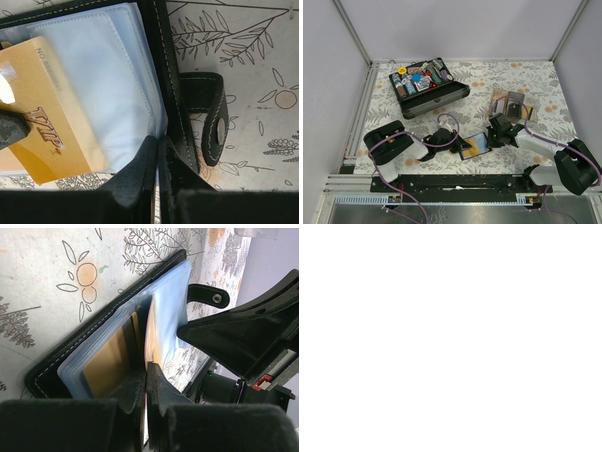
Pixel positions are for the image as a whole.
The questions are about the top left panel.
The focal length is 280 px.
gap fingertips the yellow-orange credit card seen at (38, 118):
7 cm
